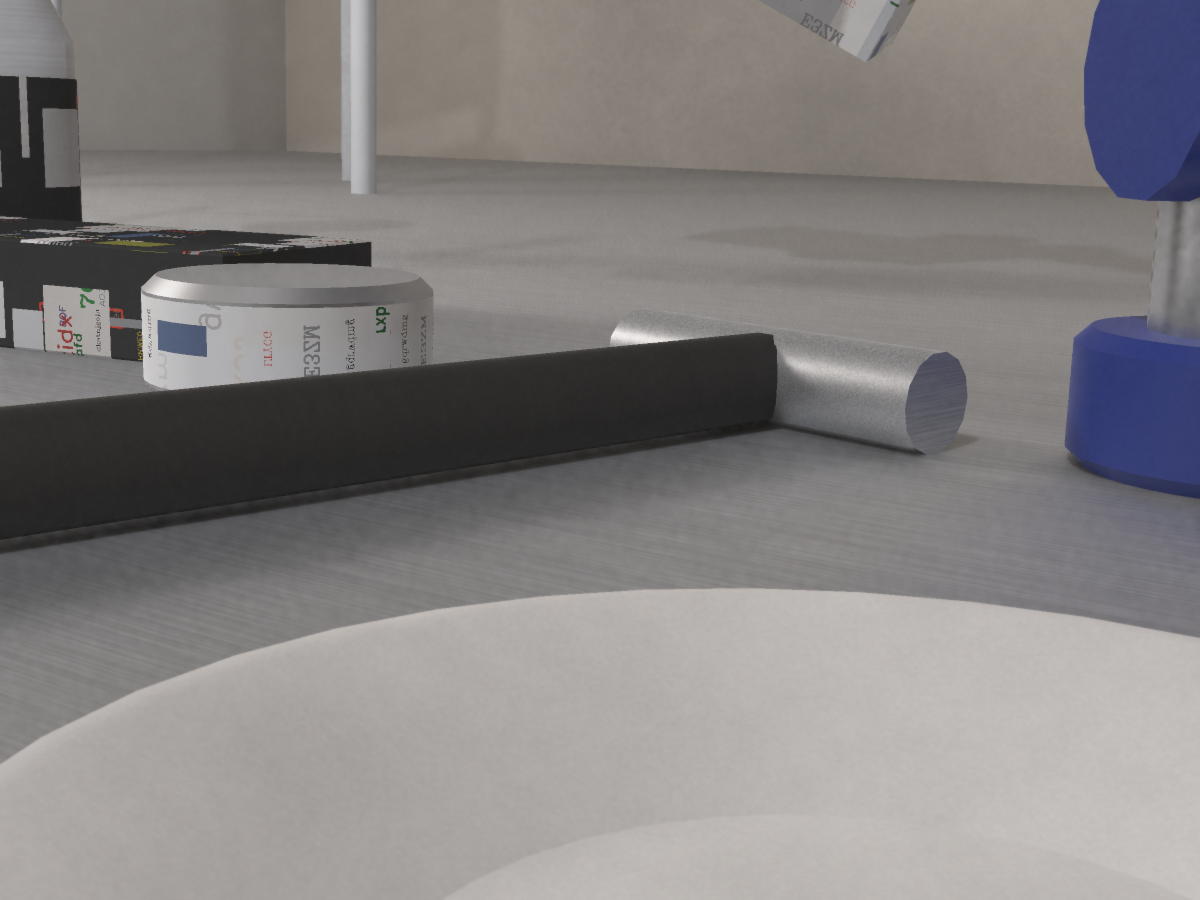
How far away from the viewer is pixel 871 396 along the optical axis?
1.341 ft

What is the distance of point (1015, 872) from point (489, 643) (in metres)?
0.067

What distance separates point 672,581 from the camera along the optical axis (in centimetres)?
29.0

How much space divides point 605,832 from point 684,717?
22mm

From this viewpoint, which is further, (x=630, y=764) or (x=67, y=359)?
(x=67, y=359)

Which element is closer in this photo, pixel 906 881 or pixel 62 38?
pixel 906 881

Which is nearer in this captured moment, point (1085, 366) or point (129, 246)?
point (1085, 366)

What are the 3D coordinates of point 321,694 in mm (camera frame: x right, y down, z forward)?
(-31, 28, 180)

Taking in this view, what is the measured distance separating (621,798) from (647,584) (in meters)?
0.108

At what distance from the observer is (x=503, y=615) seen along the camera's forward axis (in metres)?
0.202

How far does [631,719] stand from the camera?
19.2cm

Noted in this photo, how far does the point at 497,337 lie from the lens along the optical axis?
0.613 m

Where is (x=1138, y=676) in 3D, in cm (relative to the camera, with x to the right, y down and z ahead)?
(6.6, 2.8, 19.4)

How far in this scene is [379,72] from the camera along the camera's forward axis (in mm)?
3716

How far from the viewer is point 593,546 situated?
31.3 centimetres

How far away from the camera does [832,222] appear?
1461 mm

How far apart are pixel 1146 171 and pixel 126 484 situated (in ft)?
0.789
